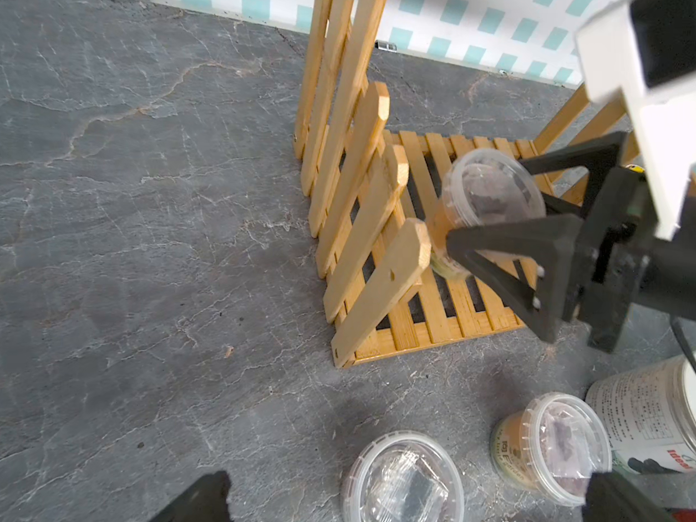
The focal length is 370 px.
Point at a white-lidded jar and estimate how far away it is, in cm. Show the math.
Position in the image: (404, 492)
Edge pixels: (342, 507), (463, 504)
Apparent size = √((463 − 342)² + (507 − 504)²) = 121 px
Actual size ≈ 7.0 cm
Distance = focal length × actual size ÷ apparent size = 370 × 7.0 ÷ 121 = 21.4 cm
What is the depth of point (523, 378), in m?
0.343
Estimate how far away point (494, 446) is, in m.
0.296
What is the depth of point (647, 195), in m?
0.177
